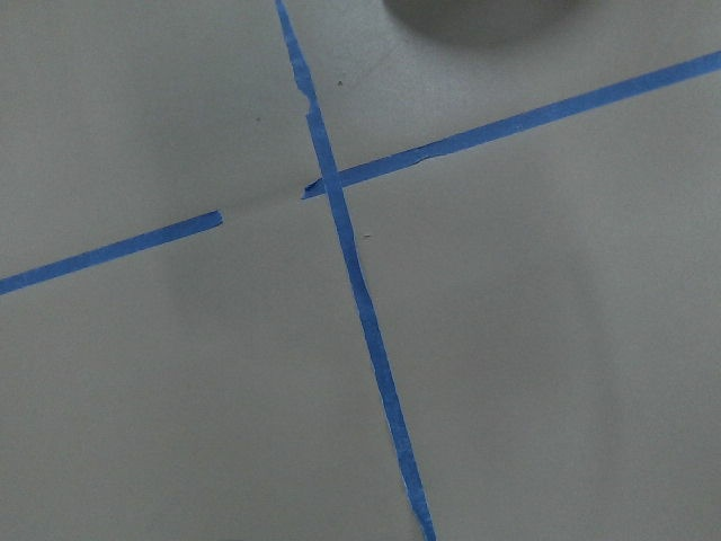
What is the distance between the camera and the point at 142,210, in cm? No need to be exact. 33
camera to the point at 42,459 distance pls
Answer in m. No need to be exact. 0.33
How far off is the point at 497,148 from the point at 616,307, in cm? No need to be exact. 11
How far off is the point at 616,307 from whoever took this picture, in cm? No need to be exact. 29
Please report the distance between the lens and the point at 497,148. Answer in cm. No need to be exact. 30
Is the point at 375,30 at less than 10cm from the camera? No.
